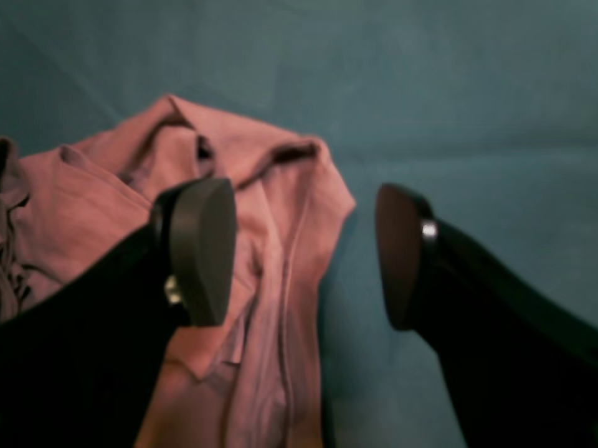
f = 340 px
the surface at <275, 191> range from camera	176 millimetres
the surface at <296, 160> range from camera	174 millimetres
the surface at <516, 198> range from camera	140 millimetres
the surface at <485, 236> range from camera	143 millimetres
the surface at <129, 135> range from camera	193 millimetres
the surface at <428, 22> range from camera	163 millimetres
